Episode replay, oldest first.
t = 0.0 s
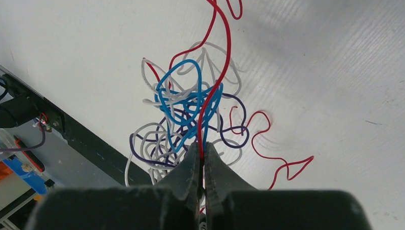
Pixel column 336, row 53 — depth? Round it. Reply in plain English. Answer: In camera coordinates, pixel column 336, row 53 has a depth of 20cm.
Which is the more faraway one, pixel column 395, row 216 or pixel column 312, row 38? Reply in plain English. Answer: Of pixel column 395, row 216 and pixel column 312, row 38, the one with the larger depth is pixel column 395, row 216.
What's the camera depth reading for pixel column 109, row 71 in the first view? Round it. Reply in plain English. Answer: The distance from the camera to pixel column 109, row 71 in the first view comes out to 36cm.
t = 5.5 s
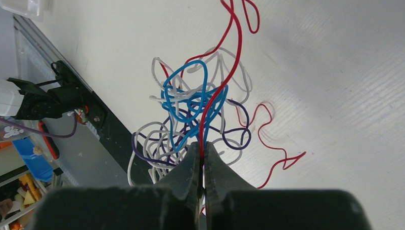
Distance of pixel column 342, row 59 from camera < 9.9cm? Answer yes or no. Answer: no
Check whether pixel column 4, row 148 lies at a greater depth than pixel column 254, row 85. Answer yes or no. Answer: yes
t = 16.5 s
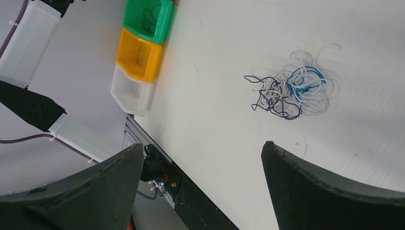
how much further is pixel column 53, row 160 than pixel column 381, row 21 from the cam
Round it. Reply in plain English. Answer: How much farther pixel column 53, row 160 is than pixel column 381, row 21 from the camera: 50cm.
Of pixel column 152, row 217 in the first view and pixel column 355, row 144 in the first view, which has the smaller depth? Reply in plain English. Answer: In the comparison between pixel column 152, row 217 in the first view and pixel column 355, row 144 in the first view, the closer to the camera is pixel column 152, row 217 in the first view.
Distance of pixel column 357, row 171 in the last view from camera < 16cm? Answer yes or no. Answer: no
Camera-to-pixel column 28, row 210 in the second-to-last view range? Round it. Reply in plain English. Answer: Relative to the camera, pixel column 28, row 210 in the second-to-last view sits at a depth of 223cm.
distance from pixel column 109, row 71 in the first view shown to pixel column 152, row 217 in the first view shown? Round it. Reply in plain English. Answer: distance from pixel column 109, row 71 in the first view shown to pixel column 152, row 217 in the first view shown is roughly 37cm
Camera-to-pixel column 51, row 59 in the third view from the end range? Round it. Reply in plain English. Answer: From the lens, pixel column 51, row 59 in the third view from the end is about 42cm away.
